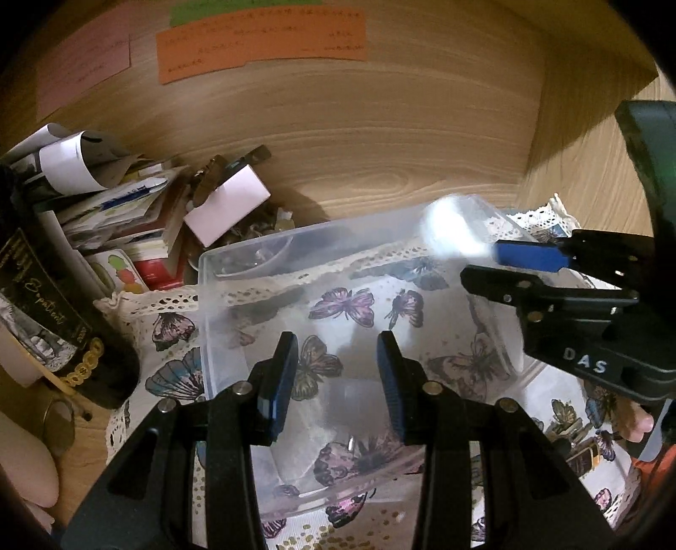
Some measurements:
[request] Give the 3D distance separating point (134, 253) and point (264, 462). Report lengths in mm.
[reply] 173 mm
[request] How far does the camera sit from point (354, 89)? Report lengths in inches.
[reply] 8.7 in
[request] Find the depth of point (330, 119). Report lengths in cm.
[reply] 23.9 cm
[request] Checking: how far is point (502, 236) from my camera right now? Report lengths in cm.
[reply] 20.9 cm
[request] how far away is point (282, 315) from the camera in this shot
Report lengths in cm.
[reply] 21.6 cm
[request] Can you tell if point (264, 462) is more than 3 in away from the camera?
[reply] yep
